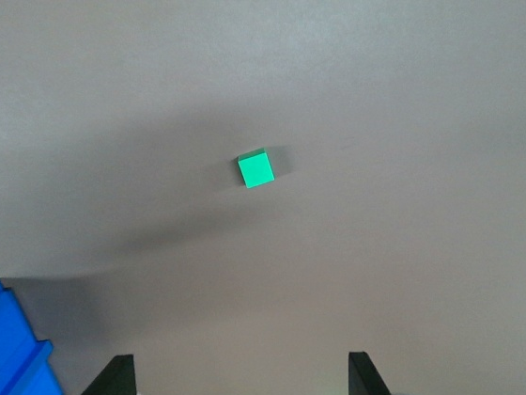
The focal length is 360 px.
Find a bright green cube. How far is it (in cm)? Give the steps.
Position in the image: (255, 164)
Edges: (250, 153), (261, 184)
Apparent size = √((261 − 250)² + (184 − 153)²) = 33 px
Physical size ≈ 3.9 cm
Depth = focal length × physical size / apparent size = 360 × 3.9 / 33 = 42.5 cm
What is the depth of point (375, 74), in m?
0.42
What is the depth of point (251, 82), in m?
0.42
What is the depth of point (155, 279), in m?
0.52
